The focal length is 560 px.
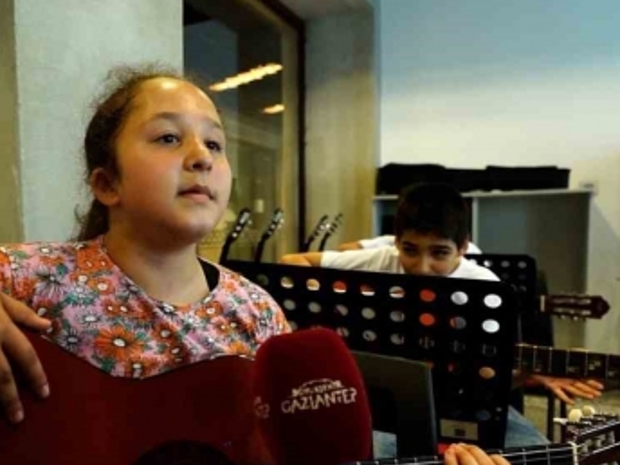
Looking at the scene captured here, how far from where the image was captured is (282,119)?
4.66m

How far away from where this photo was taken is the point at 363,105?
4676 millimetres

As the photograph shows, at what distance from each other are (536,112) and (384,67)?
45.3 inches

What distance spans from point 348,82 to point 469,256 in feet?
8.96

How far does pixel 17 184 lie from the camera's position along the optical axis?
4.26ft

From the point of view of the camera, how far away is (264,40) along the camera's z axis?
14.4 ft

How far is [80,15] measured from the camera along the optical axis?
60.1 inches

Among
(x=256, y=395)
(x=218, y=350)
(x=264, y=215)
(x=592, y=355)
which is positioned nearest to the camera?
(x=256, y=395)

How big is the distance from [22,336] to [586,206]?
4.35 m

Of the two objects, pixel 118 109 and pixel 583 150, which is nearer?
pixel 118 109

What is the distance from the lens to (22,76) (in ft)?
4.31

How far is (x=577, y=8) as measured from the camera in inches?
176

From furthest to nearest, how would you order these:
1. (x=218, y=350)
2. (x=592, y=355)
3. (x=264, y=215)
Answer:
1. (x=264, y=215)
2. (x=592, y=355)
3. (x=218, y=350)

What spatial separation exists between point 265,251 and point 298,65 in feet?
5.39

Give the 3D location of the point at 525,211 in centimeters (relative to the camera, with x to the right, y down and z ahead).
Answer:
(150, -13, 454)

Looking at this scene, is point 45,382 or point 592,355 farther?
point 592,355

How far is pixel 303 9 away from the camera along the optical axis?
463 centimetres

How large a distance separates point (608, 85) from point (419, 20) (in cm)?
138

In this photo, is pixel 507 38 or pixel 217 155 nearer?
pixel 217 155

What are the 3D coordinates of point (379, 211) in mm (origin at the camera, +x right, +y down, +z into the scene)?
(476, -147, 4490)

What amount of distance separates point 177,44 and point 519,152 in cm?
322

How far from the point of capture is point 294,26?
4757 mm

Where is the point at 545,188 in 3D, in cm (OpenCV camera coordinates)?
(147, -27, 411)
